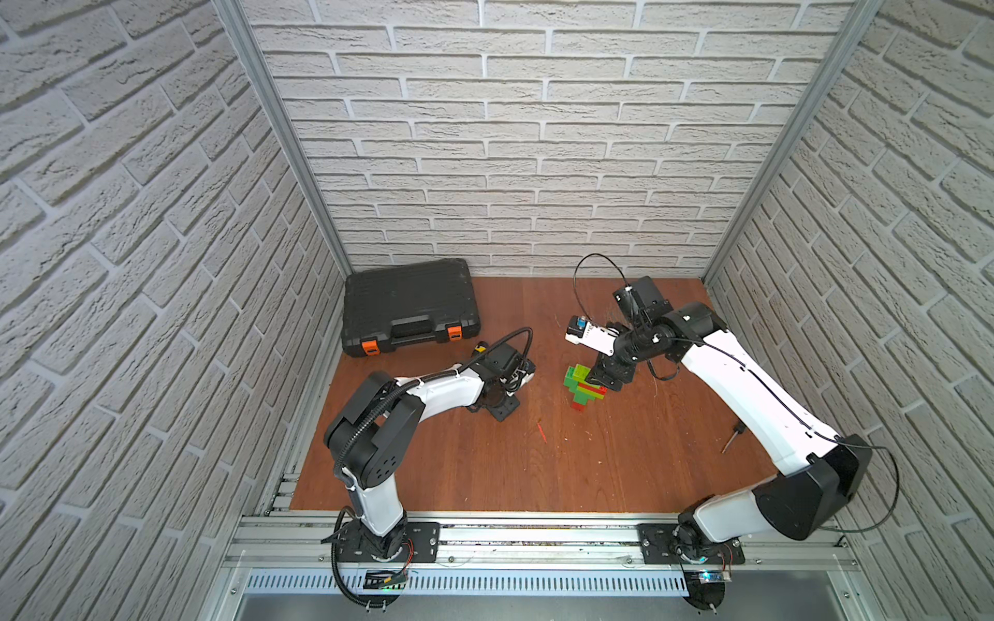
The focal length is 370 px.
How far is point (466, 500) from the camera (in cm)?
81.2
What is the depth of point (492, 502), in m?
0.81
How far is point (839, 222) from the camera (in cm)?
77.1
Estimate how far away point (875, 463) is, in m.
0.70
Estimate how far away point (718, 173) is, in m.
1.00
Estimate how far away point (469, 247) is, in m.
1.18
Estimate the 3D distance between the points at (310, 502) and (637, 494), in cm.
71.2
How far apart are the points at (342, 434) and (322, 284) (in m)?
0.74
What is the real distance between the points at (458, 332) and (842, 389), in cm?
86.6
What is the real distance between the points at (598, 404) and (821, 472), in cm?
56.7
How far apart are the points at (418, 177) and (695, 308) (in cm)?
78.3
